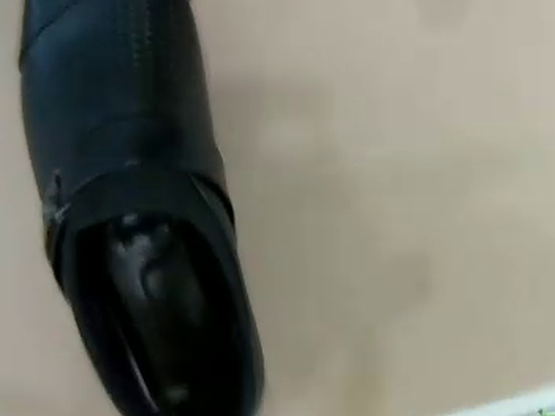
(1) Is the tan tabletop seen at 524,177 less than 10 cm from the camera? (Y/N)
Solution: N
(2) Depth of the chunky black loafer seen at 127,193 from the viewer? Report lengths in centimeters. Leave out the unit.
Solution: 19.2
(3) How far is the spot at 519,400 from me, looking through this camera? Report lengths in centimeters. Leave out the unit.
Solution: 48.4
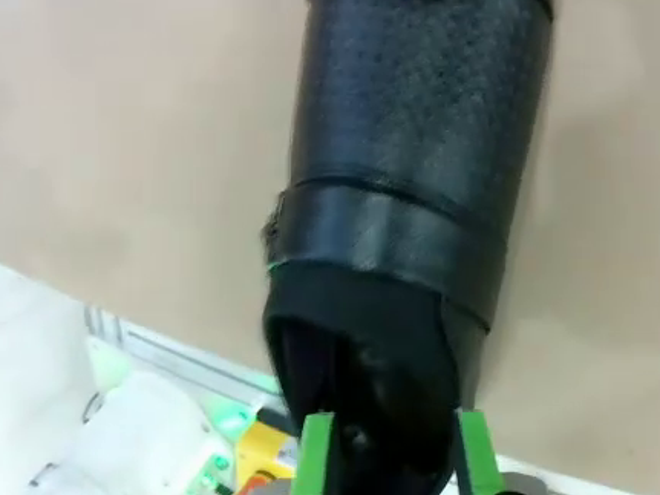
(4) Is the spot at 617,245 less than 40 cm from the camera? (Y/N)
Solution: Y
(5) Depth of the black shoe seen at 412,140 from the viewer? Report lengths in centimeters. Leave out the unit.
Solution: 14.7
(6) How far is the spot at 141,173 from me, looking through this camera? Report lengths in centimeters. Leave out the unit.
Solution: 29.3
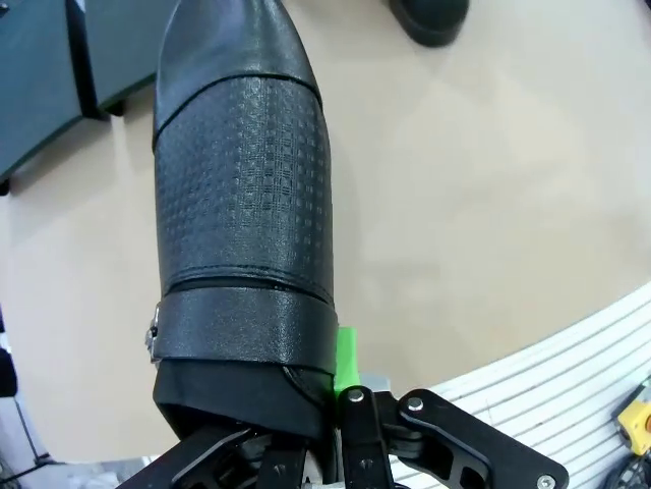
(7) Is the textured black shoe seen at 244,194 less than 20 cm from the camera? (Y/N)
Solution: Y
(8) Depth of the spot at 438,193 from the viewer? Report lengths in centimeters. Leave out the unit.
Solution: 33.3
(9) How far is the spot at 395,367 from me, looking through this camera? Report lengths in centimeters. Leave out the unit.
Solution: 32.2
